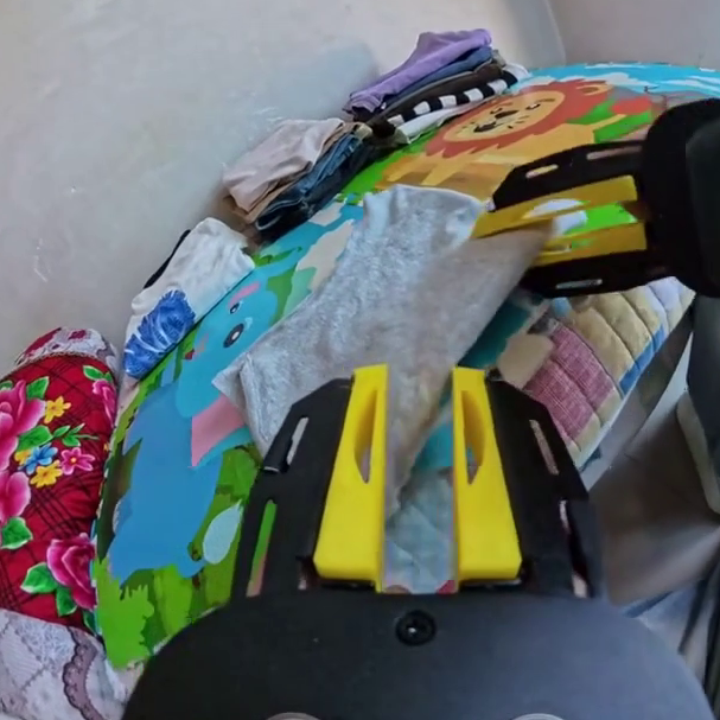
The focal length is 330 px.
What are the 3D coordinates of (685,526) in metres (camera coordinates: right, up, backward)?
(0.630, -0.341, -0.399)

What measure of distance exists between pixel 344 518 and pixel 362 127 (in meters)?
0.808

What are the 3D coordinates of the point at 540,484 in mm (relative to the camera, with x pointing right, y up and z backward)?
(43, -31, -69)

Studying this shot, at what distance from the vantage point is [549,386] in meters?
0.216

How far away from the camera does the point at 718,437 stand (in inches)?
10.29

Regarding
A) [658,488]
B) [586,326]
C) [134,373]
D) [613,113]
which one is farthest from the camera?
[134,373]

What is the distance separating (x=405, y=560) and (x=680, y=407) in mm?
719

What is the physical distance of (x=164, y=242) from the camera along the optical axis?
2.917 ft

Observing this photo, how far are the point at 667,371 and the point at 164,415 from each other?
0.815 metres

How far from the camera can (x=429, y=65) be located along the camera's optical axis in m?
0.594

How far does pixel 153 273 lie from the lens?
2.990ft

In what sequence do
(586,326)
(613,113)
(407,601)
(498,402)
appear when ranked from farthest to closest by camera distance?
(613,113), (586,326), (498,402), (407,601)

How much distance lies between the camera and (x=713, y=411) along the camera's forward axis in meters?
0.271

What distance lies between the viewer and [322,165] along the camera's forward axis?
0.644 metres

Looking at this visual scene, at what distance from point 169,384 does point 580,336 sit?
2.061ft

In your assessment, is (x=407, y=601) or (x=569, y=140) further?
(x=569, y=140)

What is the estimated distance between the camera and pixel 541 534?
0.191 feet

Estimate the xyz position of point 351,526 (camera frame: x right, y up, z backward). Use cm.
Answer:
(-0.3, -3.6, -6.9)

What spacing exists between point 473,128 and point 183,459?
2.363 ft

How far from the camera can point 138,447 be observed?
0.493 m

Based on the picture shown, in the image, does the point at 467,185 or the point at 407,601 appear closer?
the point at 407,601

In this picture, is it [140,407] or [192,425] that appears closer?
[192,425]

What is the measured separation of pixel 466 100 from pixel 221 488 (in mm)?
866
